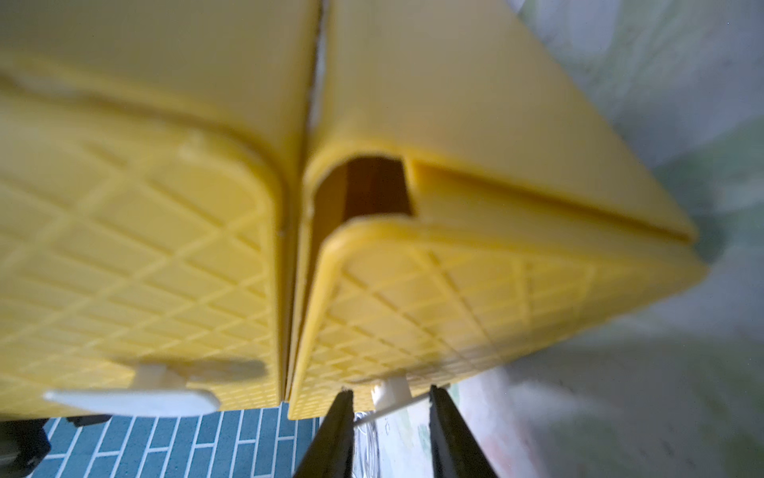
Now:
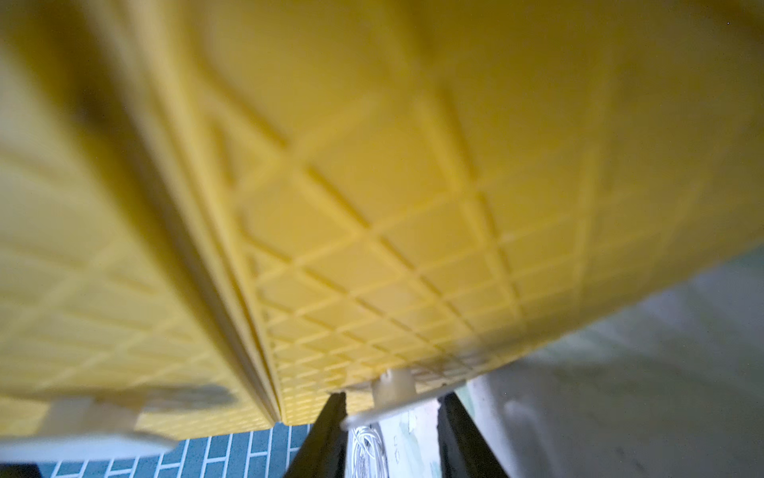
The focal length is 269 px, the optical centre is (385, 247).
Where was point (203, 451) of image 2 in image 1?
[192, 436]
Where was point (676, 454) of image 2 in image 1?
[589, 378]
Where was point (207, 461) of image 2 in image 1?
[195, 446]
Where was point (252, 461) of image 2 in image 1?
[240, 448]
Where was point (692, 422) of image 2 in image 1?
[599, 354]
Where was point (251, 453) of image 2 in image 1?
[239, 440]
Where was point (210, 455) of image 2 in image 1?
[199, 441]
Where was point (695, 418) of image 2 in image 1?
[600, 351]
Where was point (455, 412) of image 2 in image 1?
on the gripper
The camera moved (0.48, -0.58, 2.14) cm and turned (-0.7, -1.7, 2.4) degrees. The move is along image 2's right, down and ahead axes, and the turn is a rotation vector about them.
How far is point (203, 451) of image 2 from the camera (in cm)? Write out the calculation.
Same point in image 1: (192, 436)
Lens distortion: small, but non-square pixels can throw off triangulation
Estimated depth ≈ 56.0 cm
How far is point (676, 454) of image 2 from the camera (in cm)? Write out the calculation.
Same point in image 1: (589, 378)
Lens distortion: small, but non-square pixels can throw off triangulation
Estimated depth ≈ 4.8 cm
